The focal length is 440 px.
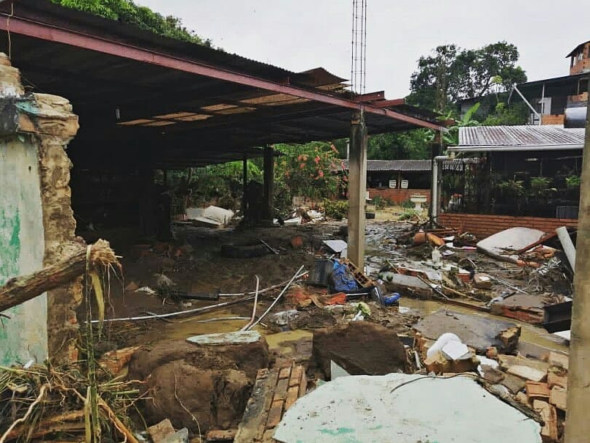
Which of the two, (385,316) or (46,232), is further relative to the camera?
(385,316)

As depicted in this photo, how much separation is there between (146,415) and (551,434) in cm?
328

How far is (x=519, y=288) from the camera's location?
9.14m

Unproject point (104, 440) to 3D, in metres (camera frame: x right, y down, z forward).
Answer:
(-1.20, 1.38, 2.78)

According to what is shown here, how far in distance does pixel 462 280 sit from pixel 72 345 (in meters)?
8.03

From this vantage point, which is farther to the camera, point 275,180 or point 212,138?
point 275,180

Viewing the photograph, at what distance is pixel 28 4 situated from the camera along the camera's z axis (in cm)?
392

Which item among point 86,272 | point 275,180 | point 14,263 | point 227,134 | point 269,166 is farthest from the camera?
point 275,180

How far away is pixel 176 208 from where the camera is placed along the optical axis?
2059cm

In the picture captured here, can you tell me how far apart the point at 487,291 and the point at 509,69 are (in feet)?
118

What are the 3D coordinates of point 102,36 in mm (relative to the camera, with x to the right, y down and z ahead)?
(-1996, -1909, 4557)

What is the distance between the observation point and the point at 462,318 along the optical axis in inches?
263

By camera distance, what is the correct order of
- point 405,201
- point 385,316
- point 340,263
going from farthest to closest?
1. point 405,201
2. point 340,263
3. point 385,316

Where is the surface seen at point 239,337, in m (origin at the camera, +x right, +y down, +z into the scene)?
(-0.60, 1.25, 4.75)

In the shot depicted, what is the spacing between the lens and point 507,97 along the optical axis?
35202 mm

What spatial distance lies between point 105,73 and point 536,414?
6321 mm

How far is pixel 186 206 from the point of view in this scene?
2110cm

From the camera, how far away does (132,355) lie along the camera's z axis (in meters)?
4.45

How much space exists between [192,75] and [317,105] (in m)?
3.00

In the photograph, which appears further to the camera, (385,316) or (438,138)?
(438,138)

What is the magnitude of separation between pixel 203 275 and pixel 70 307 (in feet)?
18.2

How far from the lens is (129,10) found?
1873cm

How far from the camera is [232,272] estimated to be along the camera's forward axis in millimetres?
9827
